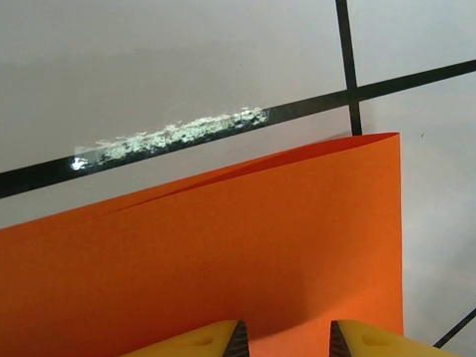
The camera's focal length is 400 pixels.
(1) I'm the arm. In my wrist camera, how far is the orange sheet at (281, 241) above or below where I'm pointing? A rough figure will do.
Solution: Up by 21 mm
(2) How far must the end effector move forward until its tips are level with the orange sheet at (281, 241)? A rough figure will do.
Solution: About 9 mm
